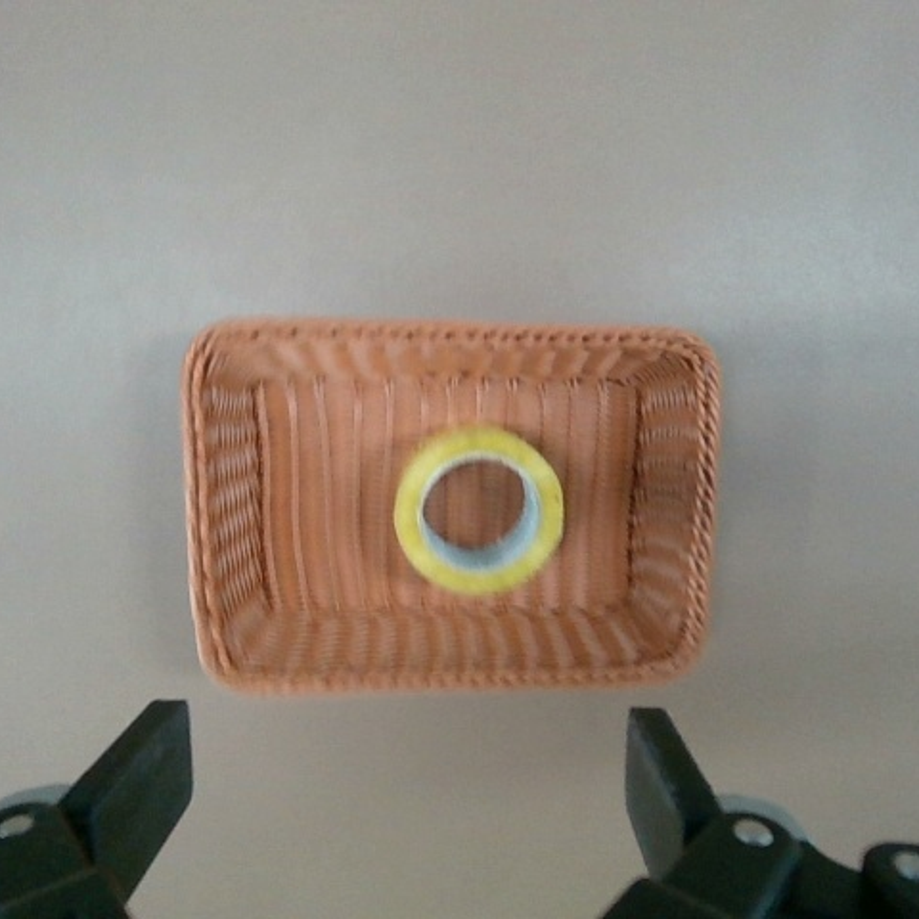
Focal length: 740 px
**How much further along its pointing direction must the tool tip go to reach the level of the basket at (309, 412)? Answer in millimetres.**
About 368 mm.

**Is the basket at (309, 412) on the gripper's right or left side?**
Left.

